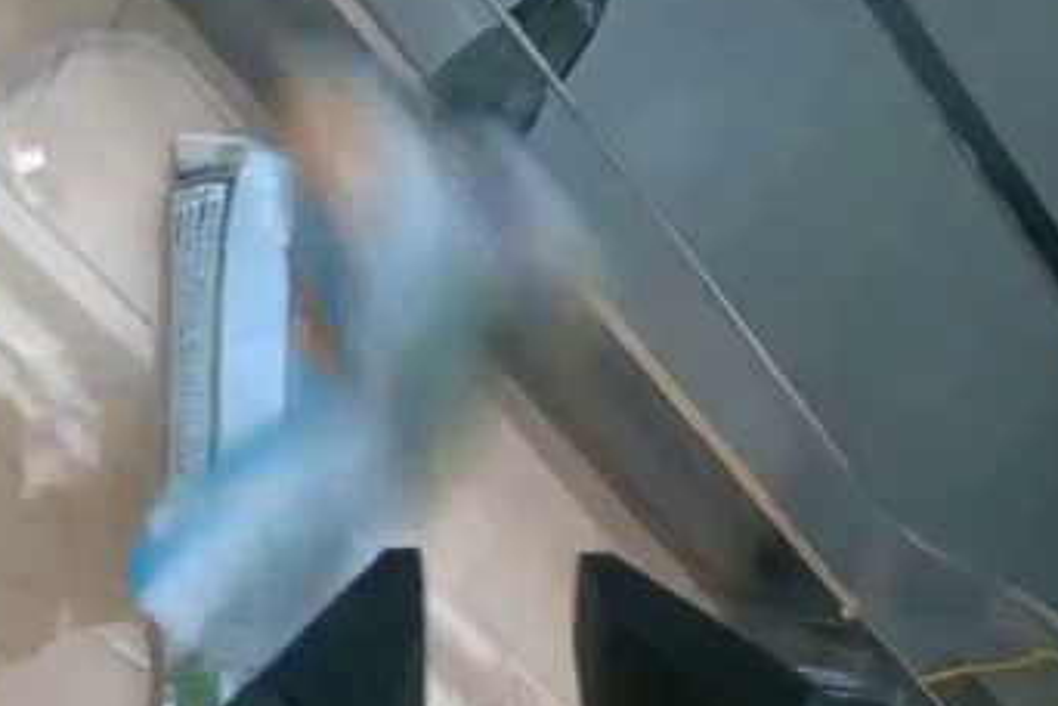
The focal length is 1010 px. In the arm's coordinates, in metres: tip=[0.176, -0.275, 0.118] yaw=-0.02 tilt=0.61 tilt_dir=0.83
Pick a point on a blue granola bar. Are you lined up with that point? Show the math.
Blue granola bar: at (255, 521)
Where the gripper would land if it went straight down: (234, 569)
Gap right in the picture ≈ 0.003 m
Gap up in the picture ≈ 0.010 m
Picture right, in the arm's axes = (cos(yaw), sin(yaw)) = (cos(-0.02), sin(-0.02)) = (1.000, -0.020)
Picture up, in the arm's axes = (-sin(yaw), cos(yaw)) = (0.020, 1.000)
Move = gap right * picture right + gap up * picture up = 0.003 * (1.000, -0.020) + 0.010 * (0.020, 1.000) = (0.003, 0.010) m
Target = tip + move = (0.176, -0.275) + (0.003, 0.010) = (0.179, -0.265) m
Distance to move = sqrt(0.003^2 + 0.010^2) = 0.010 m
Lined up (within 0.02 m)? 0.010 < 0.02, so yes
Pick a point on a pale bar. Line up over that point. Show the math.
Pale bar: at (205, 314)
Where the gripper would land if it went straight down: (234, 569)
Gap right in the picture ≈ -0.008 m
Gap up in the picture ≈ 0.053 m
Picture right, in the arm's axes = (cos(yaw), sin(yaw)) = (cos(-0.02), sin(-0.02)) = (1.000, -0.020)
Picture up, in the arm's axes = (-sin(yaw), cos(yaw)) = (0.020, 1.000)
Move = gap right * picture right + gap up * picture up = -0.008 * (1.000, -0.020) + 0.053 * (0.020, 1.000) = (-0.007, 0.053) m
Target = tip + move = (0.176, -0.275) + (-0.007, 0.053) = (0.169, -0.222) m
Distance to move = sqrt((-0.007)^2 + 0.053^2) = 0.053 m
Lined up before moving (within 0.02 m)? 0.053 >= 0.02, so no
